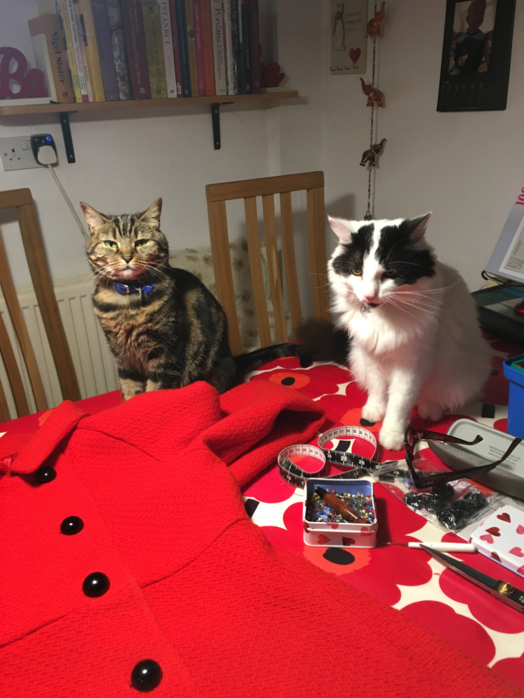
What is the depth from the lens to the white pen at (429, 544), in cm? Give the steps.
Edges: (380, 544), (476, 548)
Physical span across the view ≈ 13.8 cm
Span in pixels = √((476 - 380)² + (548 - 544)²) = 96 px
Focal length ≈ 510 px
Depth = focal length × physical span / span in pixels = 510 × 13.8 / 96 = 73.3 cm
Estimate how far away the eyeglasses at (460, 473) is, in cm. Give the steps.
Edges: (405, 431), (520, 442)
Physical span across the view ≈ 18.8 cm
Span in pixels = √((520 - 405)² + (442 - 431)²) = 116 px
Depth = focal length × physical span / span in pixels = 510 × 18.8 / 116 = 82.7 cm
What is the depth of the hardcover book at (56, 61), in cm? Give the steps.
Edges: (43, 15), (62, 103)
Physical span across the view ≈ 29.3 cm
Span in pixels = √((62 - 43)² + (103 - 15)²) = 90 px
Depth = focal length × physical span / span in pixels = 510 × 29.3 / 90 = 166.0 cm
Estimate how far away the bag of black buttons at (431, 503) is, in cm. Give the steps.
Edges: (382, 464), (484, 520)
Physical span across the view ≈ 18.6 cm
Span in pixels = √((484 - 382)² + (520 - 464)²) = 116 px
Depth = focal length × physical span / span in pixels = 510 × 18.6 / 116 = 81.8 cm
